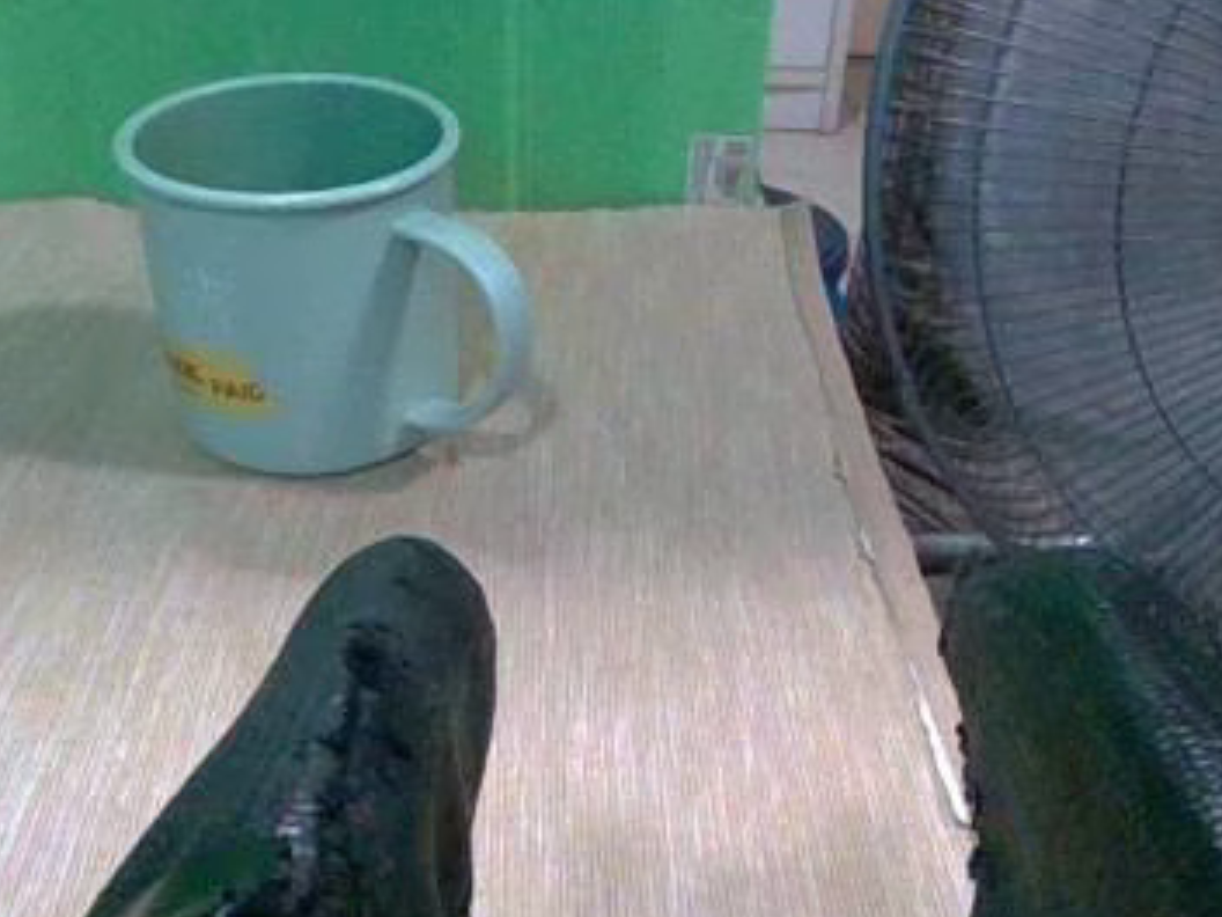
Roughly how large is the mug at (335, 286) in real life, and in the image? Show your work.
Actual span ≈ 10.7 cm
Edge pixels: (283, 76), (379, 460)
Span in pixels = √((379 − 283)² + (460 − 76)²) = 396 px
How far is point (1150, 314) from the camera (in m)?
0.514
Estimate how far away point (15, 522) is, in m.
0.335
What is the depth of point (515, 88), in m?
0.463
